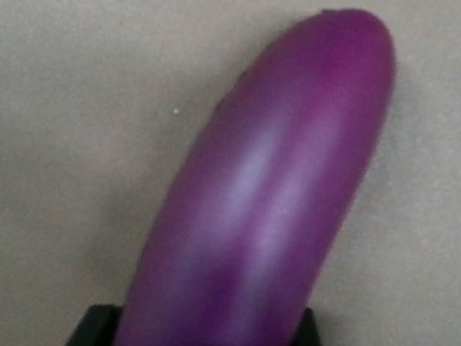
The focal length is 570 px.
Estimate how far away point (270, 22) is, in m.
0.149
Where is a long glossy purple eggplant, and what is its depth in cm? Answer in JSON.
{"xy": [258, 197], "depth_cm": 11.2}
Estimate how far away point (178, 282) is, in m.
0.116
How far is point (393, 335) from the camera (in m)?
0.151
